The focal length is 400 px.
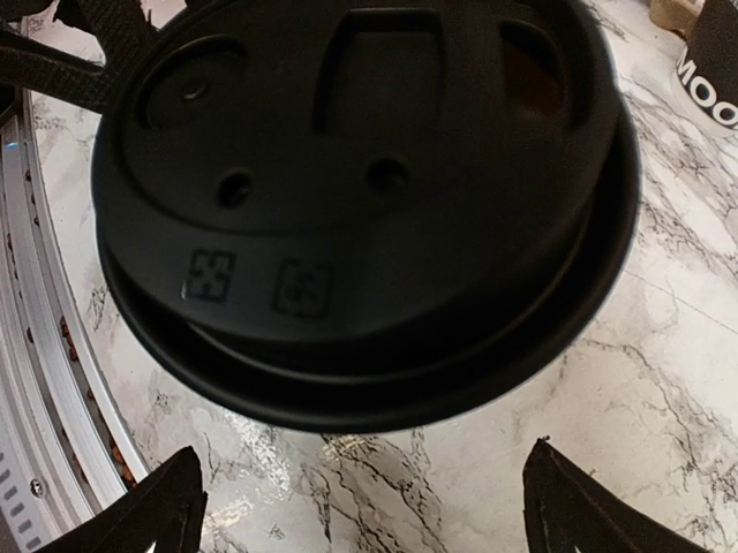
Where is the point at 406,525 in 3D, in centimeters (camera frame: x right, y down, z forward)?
(1.8, 9.8, 13.3)

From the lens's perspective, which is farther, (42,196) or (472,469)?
(42,196)

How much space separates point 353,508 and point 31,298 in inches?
8.24

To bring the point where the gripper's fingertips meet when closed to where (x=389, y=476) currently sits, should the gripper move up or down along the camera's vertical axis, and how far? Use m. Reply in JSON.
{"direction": "down", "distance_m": 0.027}

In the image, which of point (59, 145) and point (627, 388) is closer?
point (627, 388)

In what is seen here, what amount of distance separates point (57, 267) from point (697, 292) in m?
0.34

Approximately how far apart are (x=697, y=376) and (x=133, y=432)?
265mm

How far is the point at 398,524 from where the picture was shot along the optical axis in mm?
133

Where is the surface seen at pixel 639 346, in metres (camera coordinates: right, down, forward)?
(0.125, 0.033, 0.146)

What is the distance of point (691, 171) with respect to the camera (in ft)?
0.56

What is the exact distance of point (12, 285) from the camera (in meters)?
0.18

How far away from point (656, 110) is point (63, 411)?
0.38 m

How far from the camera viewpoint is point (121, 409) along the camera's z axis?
154mm

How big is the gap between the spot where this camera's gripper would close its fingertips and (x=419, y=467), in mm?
56

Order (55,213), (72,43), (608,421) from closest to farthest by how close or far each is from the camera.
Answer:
(608,421) < (55,213) < (72,43)

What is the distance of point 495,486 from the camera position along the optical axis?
0.442 feet

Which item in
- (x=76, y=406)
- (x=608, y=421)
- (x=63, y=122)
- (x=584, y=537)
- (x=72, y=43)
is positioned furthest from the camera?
(x=72, y=43)

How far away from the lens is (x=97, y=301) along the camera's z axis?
17.3 cm

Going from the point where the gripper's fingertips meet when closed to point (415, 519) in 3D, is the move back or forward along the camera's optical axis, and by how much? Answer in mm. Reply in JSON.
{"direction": "forward", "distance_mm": 40}

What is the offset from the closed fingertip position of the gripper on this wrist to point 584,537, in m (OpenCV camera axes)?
(0.046, 0.004, -0.032)

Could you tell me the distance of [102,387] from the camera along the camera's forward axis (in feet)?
0.53

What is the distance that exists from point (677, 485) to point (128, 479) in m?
0.25

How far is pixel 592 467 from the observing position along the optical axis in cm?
13.2

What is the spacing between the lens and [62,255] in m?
0.18

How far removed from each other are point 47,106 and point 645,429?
1.426 ft

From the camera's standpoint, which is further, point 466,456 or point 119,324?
point 119,324

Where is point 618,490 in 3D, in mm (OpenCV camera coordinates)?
(110, 93, 127)
